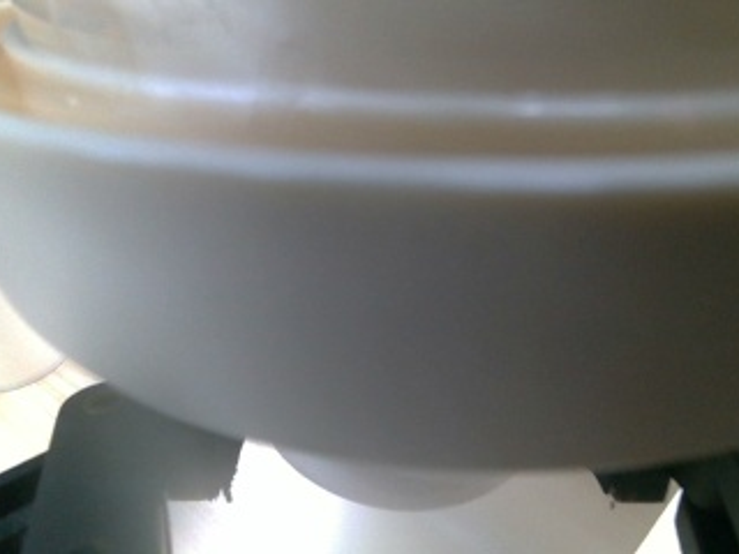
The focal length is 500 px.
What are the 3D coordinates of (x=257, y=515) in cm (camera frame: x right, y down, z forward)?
(-4.4, 9.4, 19.5)

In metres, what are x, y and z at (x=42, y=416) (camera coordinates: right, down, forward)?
(-0.154, 0.066, 0.230)

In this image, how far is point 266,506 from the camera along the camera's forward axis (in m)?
0.198

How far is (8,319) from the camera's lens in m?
0.221

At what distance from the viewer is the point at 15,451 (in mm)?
214

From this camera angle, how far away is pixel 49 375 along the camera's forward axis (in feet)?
0.824

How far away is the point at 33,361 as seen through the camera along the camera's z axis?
24.1 cm

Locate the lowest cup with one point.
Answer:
[393, 478]

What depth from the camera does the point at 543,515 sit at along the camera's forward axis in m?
0.155

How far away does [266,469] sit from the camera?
0.696ft

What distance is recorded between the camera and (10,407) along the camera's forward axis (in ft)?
0.764
